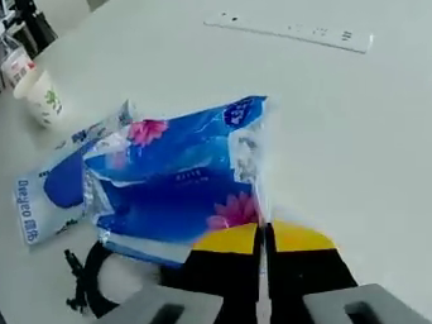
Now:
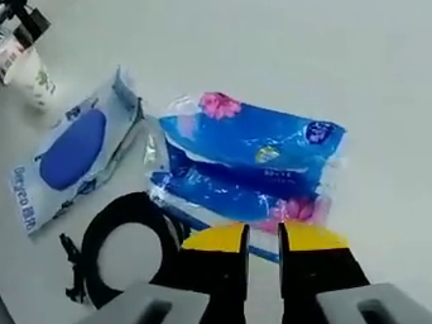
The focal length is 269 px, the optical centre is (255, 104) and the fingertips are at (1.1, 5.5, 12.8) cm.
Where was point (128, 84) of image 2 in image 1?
[134, 116]
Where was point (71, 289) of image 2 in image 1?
[72, 299]
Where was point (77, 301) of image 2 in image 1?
[78, 311]
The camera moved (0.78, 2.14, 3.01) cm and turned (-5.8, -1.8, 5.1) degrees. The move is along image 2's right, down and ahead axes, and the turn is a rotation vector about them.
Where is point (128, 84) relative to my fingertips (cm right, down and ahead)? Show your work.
In image 1: (134, 116)
Lens distortion: too large to triangulate
Depth by eye: about 24.7 cm
Right of the camera: about -12.8 cm
Down from the camera: about -2.0 cm
From the fingertips = (right, down, depth) - fingertips = (-12.8, -2.0, 24.7) - (1.1, 5.5, 12.8) = (-13.9, -7.5, 11.9) cm
Between the fingers? no
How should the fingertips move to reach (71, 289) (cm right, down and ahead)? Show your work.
In image 1: (72, 299)
Lens distortion: too large to triangulate
Depth by eye: about 14.3 cm
Right of the camera: about -15.5 cm
Down from the camera: about 15.5 cm
From the fingertips = (right, down, depth) - fingertips = (-15.5, 15.5, 14.3) - (1.1, 5.5, 12.8) = (-16.6, 10.0, 1.5) cm
Between the fingers? no
